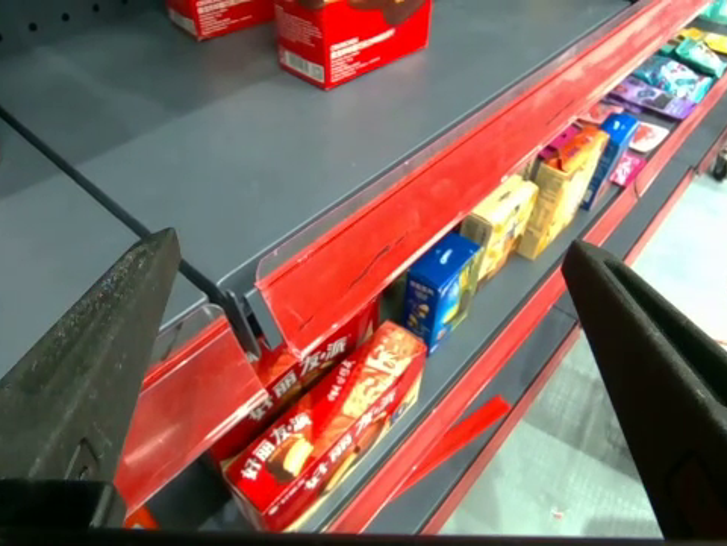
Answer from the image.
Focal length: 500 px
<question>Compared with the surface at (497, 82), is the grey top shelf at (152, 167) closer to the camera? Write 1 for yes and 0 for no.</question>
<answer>1</answer>
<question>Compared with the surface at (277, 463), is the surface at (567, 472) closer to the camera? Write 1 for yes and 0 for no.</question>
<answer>0</answer>
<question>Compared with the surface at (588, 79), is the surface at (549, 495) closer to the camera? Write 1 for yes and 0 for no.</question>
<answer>0</answer>
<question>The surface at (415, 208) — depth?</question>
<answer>24.6 centimeters.</answer>
